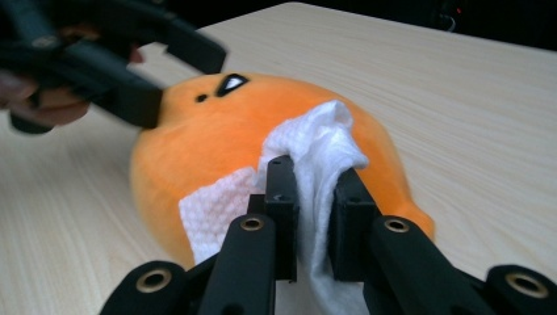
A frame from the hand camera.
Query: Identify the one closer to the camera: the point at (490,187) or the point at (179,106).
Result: The point at (179,106).
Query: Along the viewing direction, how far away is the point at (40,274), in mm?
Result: About 172 mm.
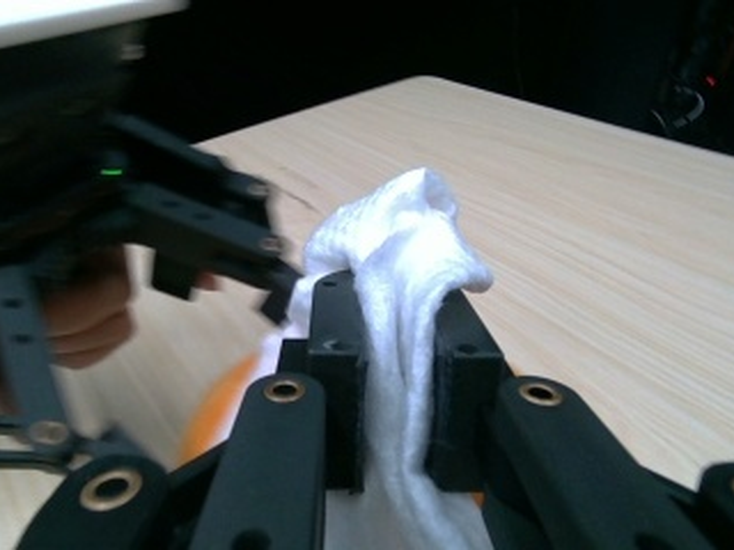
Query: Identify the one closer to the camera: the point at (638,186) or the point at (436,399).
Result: The point at (436,399).
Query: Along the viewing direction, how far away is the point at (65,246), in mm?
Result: About 137 mm.
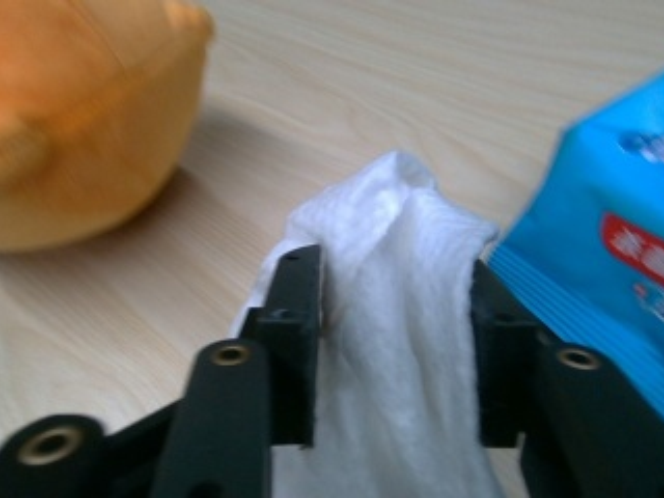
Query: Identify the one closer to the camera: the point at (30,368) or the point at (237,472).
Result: The point at (237,472).
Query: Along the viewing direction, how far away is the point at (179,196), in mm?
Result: About 209 mm.
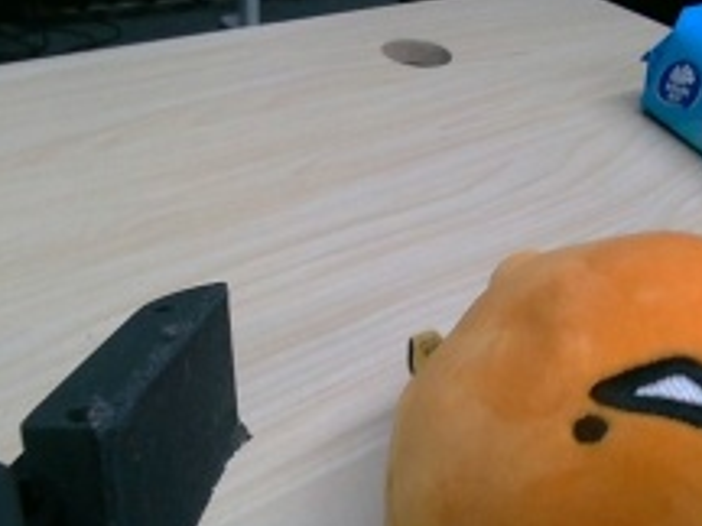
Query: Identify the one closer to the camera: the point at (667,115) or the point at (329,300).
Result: The point at (329,300).
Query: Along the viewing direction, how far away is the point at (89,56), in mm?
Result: About 448 mm.
